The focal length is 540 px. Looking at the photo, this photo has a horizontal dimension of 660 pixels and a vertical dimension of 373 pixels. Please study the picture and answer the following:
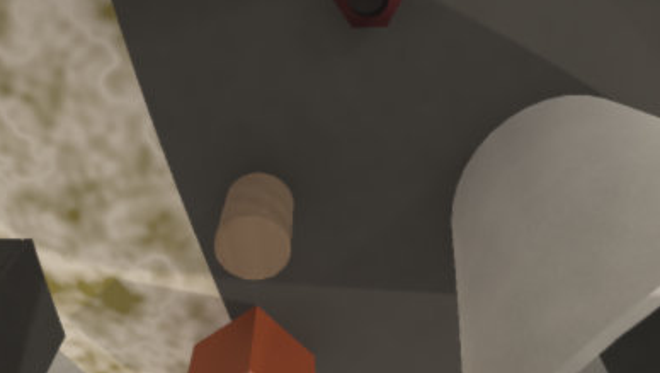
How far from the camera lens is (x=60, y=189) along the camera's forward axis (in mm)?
134

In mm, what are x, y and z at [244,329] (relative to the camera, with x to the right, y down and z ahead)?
(-24, 40, 146)

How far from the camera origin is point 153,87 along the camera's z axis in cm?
12.2

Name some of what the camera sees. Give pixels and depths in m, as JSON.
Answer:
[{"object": "nut", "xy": [376, 14], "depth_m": 0.111}, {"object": "cylinder", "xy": [256, 227], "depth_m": 0.115}, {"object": "cup", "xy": [597, 261], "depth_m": 0.065}]

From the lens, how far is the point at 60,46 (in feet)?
0.382

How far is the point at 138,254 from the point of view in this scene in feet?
0.473

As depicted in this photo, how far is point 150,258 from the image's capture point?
14.5cm

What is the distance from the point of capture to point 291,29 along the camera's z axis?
117 mm

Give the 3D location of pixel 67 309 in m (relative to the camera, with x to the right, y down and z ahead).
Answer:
(-0.082, 0.038, 0.153)

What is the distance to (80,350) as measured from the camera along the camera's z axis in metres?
0.161

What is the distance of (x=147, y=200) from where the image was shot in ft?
0.448
